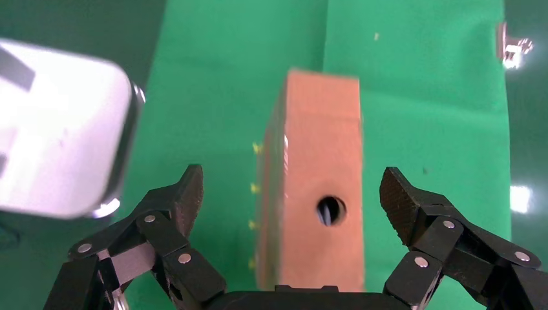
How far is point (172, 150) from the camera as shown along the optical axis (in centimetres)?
40.7

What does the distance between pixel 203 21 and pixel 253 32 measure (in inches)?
3.19

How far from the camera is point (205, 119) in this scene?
0.42 metres

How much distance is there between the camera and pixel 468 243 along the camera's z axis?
9.9 cm

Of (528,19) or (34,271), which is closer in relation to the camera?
(34,271)

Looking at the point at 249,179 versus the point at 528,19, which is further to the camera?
the point at 528,19

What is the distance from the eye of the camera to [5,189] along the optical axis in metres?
0.38

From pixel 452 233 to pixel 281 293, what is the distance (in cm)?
6.6

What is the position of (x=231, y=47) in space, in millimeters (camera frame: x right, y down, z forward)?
(-70, -174, 442)

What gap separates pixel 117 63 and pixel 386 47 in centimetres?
43.3

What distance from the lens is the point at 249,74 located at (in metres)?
0.44

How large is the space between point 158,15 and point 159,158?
23.4cm

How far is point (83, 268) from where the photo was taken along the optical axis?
7.8 centimetres

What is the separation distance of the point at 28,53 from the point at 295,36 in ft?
1.33

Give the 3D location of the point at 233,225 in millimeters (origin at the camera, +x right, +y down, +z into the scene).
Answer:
(-59, 93, 392)

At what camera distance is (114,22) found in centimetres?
44.3

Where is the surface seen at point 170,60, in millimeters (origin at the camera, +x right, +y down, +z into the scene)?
(-163, -151, 433)

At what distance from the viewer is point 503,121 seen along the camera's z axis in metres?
0.46

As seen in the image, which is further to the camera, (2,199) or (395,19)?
(395,19)

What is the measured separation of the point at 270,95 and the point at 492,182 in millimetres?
372

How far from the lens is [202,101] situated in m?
0.42
